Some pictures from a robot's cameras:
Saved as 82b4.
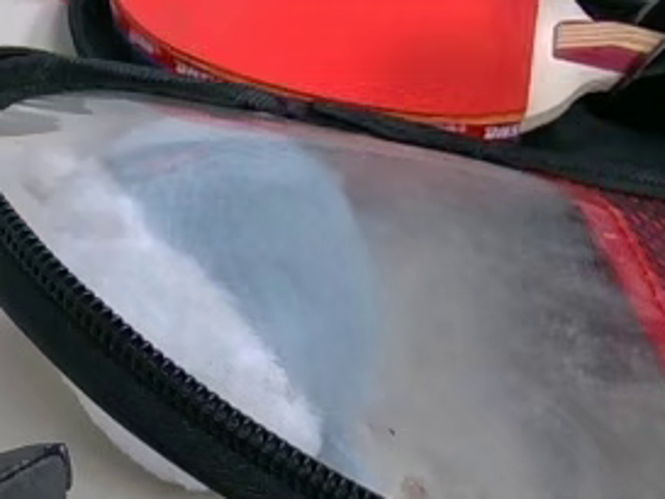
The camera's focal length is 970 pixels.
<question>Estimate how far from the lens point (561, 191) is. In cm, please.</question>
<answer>~22.7 centimeters</answer>
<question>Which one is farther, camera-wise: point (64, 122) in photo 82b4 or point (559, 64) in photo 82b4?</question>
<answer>point (559, 64) in photo 82b4</answer>
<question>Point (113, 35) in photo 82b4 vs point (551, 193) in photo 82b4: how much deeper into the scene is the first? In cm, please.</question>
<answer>~7.3 centimeters</answer>
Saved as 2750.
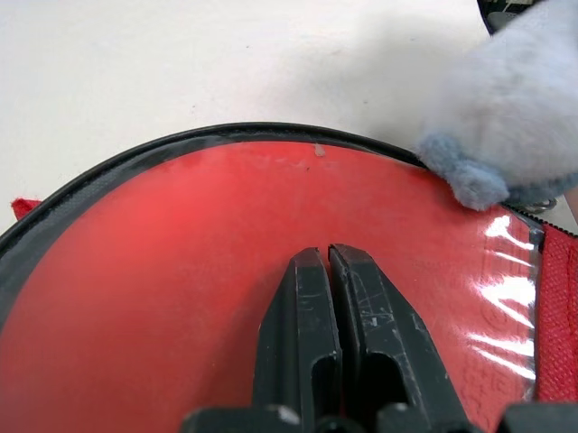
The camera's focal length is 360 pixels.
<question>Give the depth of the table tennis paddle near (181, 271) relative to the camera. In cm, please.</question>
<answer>~10.4 centimeters</answer>
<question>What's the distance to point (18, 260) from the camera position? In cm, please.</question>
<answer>~10.0 centimeters</answer>
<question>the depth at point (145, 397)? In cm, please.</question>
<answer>~8.5 centimeters</answer>
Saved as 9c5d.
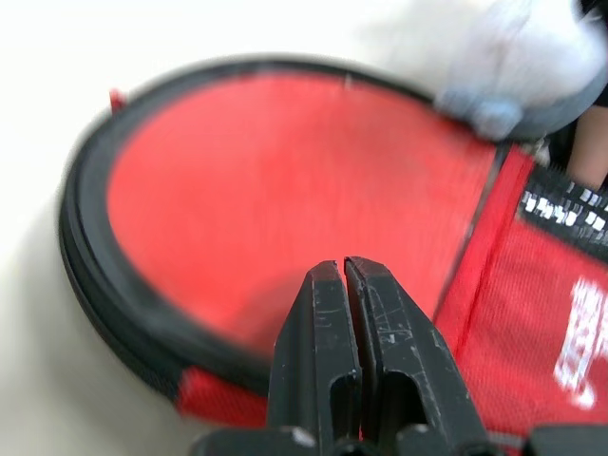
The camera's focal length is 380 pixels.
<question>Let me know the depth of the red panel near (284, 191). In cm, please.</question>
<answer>~13.7 centimeters</answer>
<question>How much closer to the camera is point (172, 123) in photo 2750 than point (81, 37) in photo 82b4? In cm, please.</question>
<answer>10.8 centimeters</answer>
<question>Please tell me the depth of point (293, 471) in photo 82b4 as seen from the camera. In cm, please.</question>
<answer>~10.6 centimeters</answer>
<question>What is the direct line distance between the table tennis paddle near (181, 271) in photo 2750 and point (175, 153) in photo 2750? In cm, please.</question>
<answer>~4.6 centimeters</answer>
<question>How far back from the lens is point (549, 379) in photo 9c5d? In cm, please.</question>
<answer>~10.5 centimeters</answer>
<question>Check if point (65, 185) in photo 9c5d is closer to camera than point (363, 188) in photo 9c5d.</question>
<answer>yes</answer>
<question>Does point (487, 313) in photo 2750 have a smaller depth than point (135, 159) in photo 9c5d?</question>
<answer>yes</answer>
